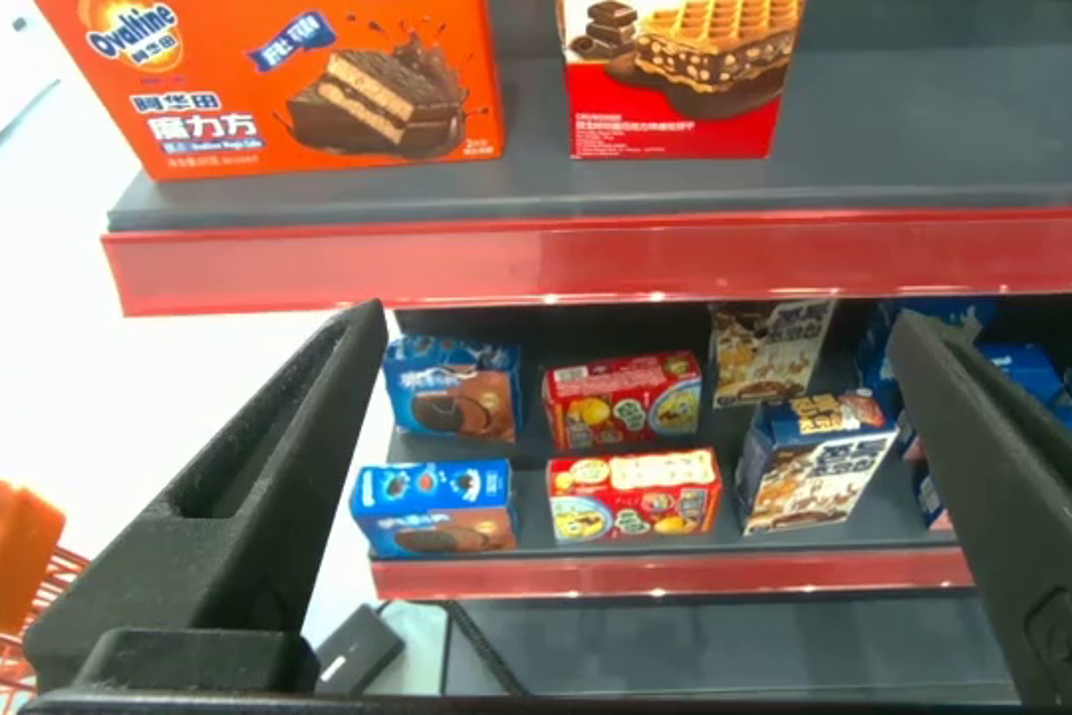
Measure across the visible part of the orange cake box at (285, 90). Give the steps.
True size: about 17.2 cm
Opposite edges: (96, 90), (497, 90)
Size in pixels = 497 - 96 = 401 px
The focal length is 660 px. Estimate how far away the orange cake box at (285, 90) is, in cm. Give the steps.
Distance = focal length * true size / size in pixels = 660 * 17.2 / 401 = 28.3 cm
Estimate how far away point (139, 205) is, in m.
0.303
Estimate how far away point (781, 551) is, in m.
0.594
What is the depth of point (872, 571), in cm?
61.2
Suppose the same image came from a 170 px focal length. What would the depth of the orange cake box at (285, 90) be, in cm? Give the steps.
Distance = focal length * true size / size in pixels = 170 * 17.2 / 401 = 7.3 cm
